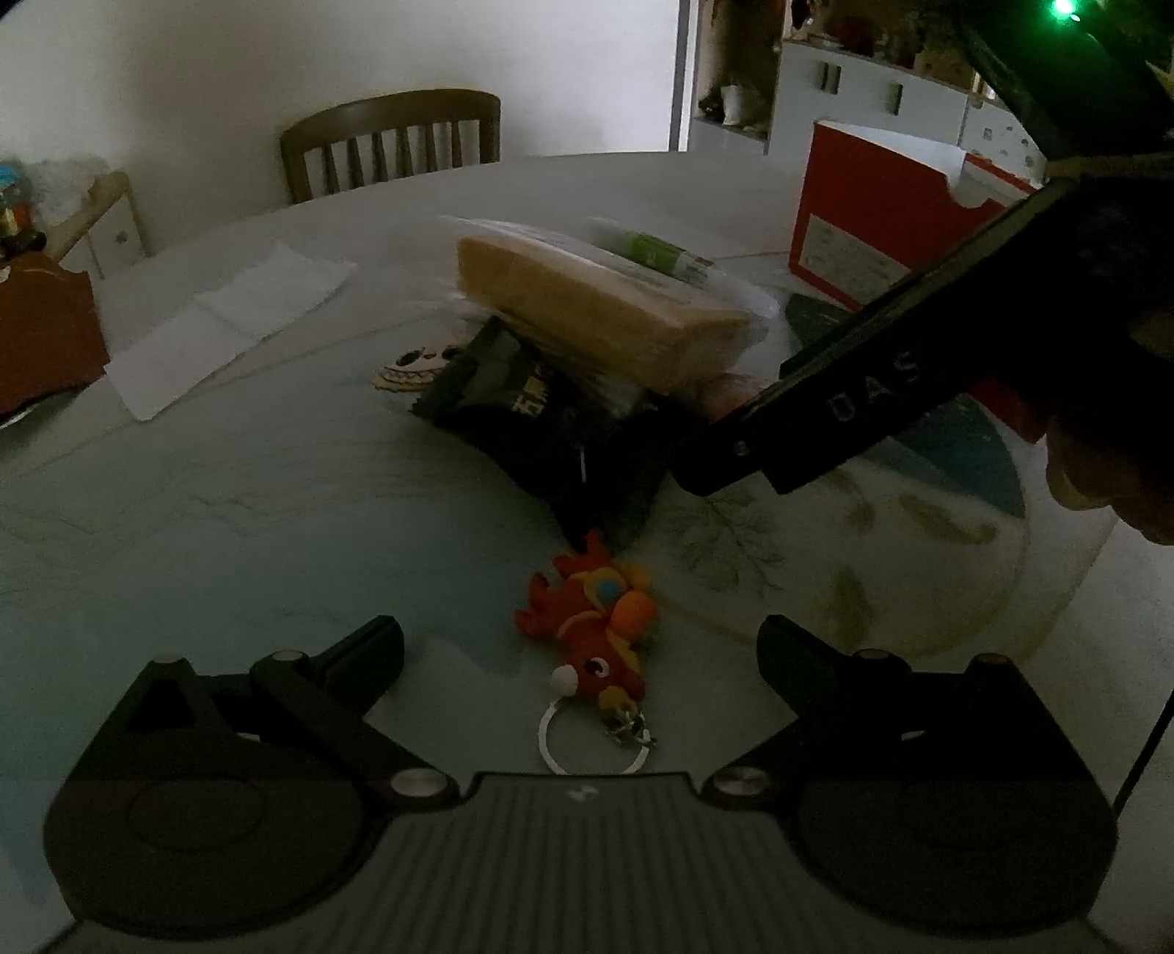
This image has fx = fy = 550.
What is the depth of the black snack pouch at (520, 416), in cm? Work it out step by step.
Real span ≈ 8.3 cm
Opposite edges: (442, 371), (655, 493)
Span in pixels = √((655 − 442)² + (493 − 371)²) = 245 px
Distance = focal length × real span / span in pixels = 550 × 8.3 / 245 = 18.6 cm
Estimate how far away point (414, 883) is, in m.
0.040
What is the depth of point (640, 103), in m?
1.097
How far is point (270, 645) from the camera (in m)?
0.147
